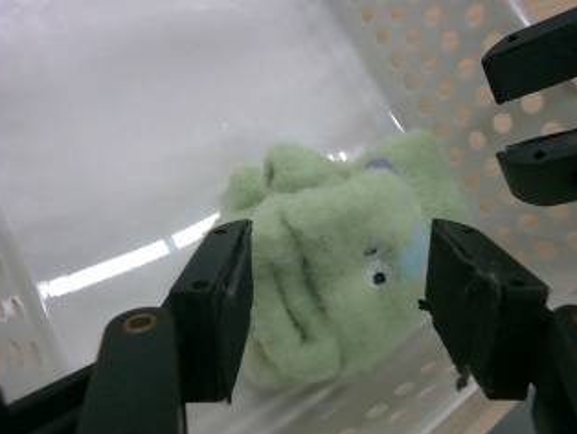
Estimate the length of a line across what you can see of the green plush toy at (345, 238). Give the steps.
Actual size ≈ 7.3 cm
Edge pixels: (333, 162), (368, 369)
Size in the image = √((368 − 333)² + (369 − 162)²) = 210 px
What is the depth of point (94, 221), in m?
0.16
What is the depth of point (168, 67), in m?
0.19
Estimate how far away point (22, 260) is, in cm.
14.5
